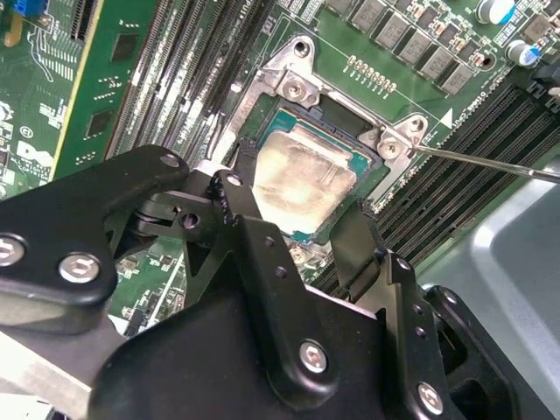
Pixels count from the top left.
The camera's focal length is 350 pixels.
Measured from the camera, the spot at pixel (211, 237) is 10.8 centimeters away.
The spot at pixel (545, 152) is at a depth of 14.6 centimeters.
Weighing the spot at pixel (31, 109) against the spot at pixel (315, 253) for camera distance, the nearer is the spot at pixel (31, 109).
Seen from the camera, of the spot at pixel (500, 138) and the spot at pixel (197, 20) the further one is the spot at pixel (500, 138).
